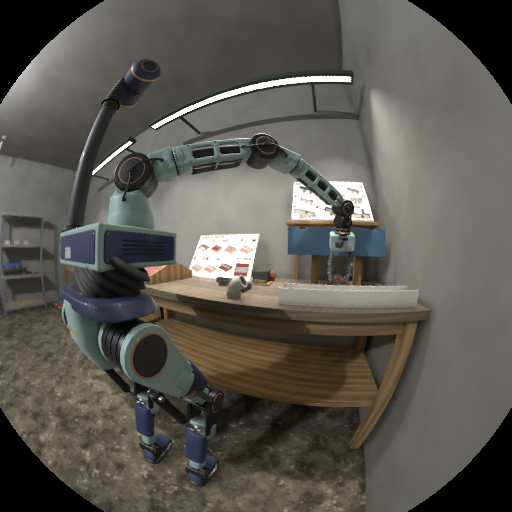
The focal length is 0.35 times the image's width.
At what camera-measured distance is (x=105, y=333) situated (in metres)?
0.214

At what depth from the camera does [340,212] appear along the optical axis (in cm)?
56.4

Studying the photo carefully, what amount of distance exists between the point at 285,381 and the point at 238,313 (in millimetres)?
443

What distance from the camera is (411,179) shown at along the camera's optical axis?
0.446 m

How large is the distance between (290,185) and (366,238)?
0.596 m

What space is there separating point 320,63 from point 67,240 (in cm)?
188.3

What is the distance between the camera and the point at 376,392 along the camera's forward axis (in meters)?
0.486

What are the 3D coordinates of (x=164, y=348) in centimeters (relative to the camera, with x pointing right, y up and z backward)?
(-16.5, -16.7, -26.5)

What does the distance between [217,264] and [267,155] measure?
0.728 m

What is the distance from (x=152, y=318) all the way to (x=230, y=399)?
932 millimetres

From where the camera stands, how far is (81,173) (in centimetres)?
26.9

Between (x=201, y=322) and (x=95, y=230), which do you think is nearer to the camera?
(x=95, y=230)

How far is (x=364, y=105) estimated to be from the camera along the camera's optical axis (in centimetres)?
69.0

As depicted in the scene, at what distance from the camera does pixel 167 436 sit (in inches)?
19.43

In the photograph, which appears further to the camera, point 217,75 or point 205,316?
point 217,75

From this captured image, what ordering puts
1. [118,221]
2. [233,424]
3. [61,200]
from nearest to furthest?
[118,221] → [233,424] → [61,200]

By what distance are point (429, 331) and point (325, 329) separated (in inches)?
13.91

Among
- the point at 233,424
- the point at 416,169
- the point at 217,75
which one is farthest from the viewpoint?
the point at 217,75

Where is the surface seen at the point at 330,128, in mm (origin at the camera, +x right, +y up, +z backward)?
(518, 887, -950)

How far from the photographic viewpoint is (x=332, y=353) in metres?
0.886

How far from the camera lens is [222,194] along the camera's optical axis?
1.216m

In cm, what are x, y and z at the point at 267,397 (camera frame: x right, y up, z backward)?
(4.7, -58.2, -57.6)

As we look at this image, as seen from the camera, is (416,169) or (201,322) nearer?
(416,169)
